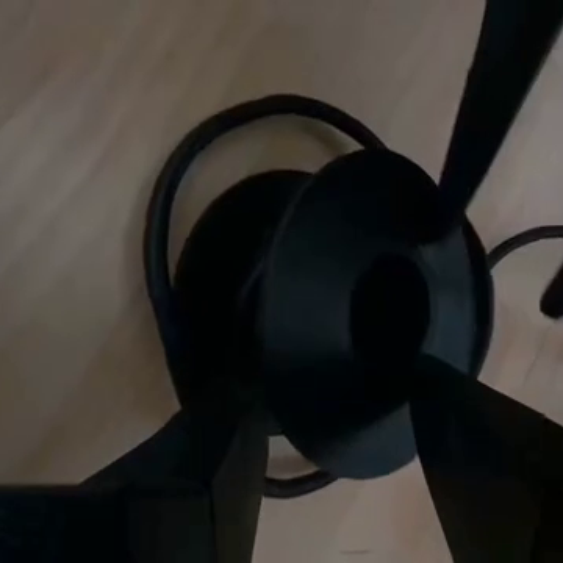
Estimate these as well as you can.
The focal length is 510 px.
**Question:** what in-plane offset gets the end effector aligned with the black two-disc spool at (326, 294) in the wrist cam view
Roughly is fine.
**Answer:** 3 millimetres to the left, 19 millimetres up

